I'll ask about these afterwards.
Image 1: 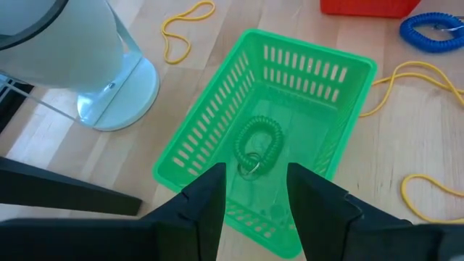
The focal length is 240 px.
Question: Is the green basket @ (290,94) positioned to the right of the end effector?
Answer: Yes.

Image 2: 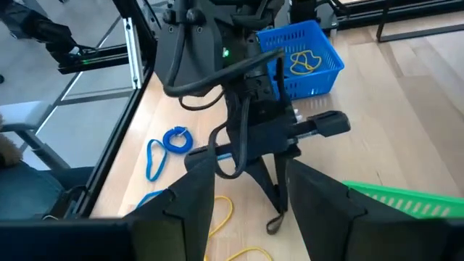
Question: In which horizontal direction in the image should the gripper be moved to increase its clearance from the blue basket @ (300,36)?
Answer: Left.

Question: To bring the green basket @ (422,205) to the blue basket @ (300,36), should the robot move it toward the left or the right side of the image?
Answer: Left.

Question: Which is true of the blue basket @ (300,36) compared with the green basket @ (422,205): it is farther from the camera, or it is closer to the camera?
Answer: Farther.

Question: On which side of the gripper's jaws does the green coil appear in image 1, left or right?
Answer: Right.

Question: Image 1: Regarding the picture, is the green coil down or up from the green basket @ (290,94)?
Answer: Down.

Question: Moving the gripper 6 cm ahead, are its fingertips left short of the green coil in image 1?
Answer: Yes.

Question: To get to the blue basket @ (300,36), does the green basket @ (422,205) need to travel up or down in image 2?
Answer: Up.

